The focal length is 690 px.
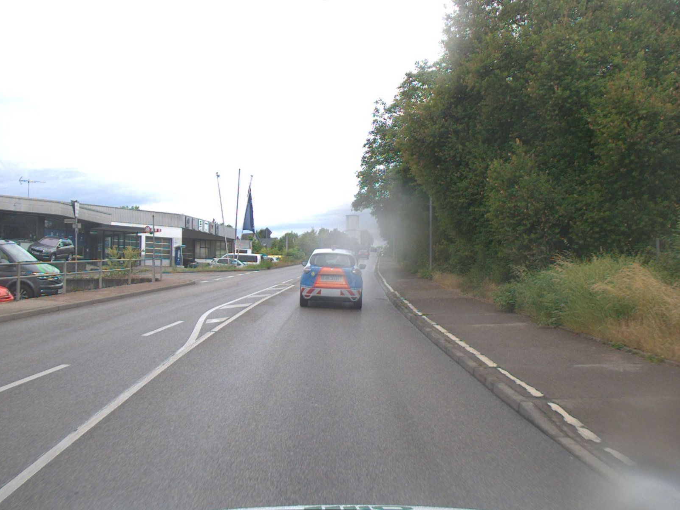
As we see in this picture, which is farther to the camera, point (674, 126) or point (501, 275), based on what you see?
point (501, 275)

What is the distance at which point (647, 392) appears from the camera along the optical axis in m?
7.22

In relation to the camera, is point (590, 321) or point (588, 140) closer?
point (590, 321)

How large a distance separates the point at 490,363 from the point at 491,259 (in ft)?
41.2

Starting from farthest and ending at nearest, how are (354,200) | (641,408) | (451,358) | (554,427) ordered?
(354,200), (451,358), (641,408), (554,427)

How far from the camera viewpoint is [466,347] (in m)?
10.7

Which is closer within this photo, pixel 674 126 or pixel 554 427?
pixel 554 427

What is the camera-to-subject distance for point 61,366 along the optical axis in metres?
8.51

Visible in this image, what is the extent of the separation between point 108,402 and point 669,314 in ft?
26.1

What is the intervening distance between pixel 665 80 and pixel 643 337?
32.7ft

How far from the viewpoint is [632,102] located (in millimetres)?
16234

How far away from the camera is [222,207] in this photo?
51012mm

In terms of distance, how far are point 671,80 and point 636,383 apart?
39.7 ft

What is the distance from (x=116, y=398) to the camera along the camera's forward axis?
690 centimetres

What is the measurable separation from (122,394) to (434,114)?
17336 millimetres

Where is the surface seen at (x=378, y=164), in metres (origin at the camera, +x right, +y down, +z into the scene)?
(2.92, -6.51, 51.87)

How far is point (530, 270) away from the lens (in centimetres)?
1844

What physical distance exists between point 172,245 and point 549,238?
6102cm

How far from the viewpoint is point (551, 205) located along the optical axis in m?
18.0

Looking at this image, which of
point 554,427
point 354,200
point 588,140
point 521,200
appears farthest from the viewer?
point 354,200

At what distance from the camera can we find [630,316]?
11014mm

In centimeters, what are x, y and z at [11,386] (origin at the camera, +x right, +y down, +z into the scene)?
(-355, 135, 734)

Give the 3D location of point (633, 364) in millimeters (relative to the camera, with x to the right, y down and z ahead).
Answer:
(3696, 1306, 8743)
